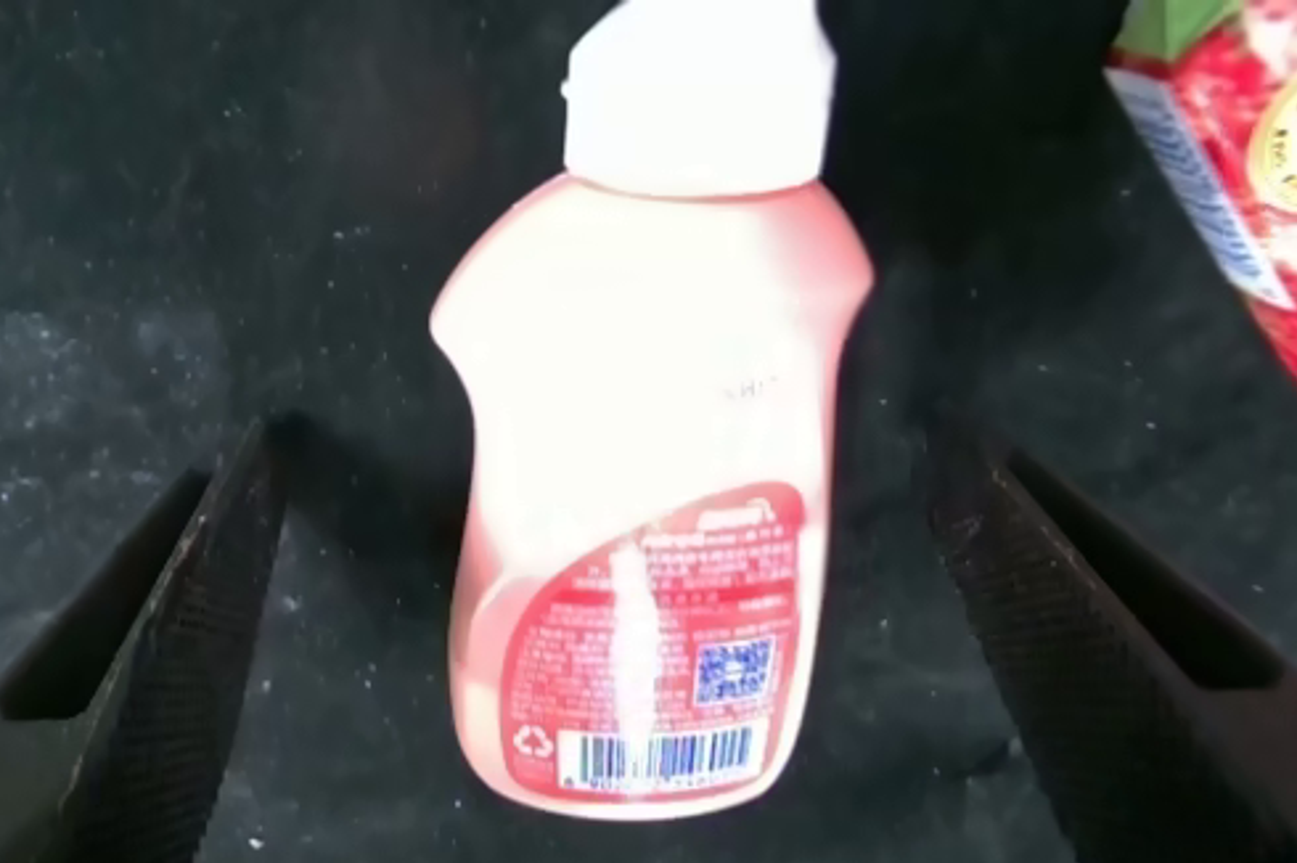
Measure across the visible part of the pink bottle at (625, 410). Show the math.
Actual span ≈ 4.4 cm
Edges: (472, 410), (835, 410)
Span in pixels = 835 - 472 = 363 px
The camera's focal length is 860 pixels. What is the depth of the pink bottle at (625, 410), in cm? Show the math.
Distance from the camera = focal length × actual span / span in pixels = 860 × 4.4 / 363 = 10.4 cm
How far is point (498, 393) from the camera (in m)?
0.101
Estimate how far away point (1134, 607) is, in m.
0.083
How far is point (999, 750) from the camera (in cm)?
16.3
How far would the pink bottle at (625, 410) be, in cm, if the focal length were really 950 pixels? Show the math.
Distance from the camera = focal length × actual span / span in pixels = 950 × 4.4 / 363 = 11.5 cm
